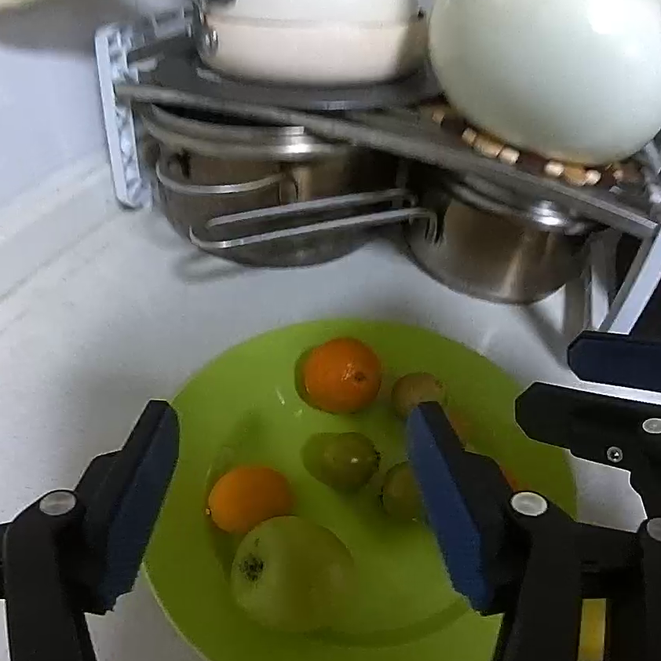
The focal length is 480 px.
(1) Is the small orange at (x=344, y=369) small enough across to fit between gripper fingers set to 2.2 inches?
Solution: Yes.
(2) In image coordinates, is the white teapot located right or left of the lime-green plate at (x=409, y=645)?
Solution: Right.
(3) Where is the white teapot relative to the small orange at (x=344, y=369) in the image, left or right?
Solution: Right.
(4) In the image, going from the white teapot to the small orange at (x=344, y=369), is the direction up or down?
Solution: Down.
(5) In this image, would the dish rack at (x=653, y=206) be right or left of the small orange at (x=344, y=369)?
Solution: Right.
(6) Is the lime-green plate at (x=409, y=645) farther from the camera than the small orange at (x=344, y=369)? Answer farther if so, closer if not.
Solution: Closer.
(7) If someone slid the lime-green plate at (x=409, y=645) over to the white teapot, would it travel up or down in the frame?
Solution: Up.
